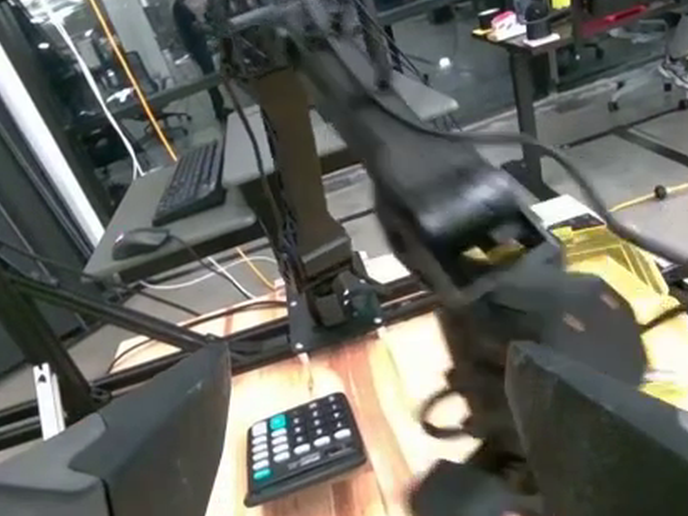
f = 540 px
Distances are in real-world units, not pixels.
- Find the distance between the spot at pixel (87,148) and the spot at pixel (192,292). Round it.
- 154 cm
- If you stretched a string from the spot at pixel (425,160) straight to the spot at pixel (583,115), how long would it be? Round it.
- 357 cm
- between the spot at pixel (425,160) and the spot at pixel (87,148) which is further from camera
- The spot at pixel (87,148)
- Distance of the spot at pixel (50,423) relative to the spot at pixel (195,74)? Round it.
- 324 cm
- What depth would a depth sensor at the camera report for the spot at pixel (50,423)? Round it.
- 64 cm
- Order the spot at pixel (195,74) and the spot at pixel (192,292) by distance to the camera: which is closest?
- The spot at pixel (192,292)
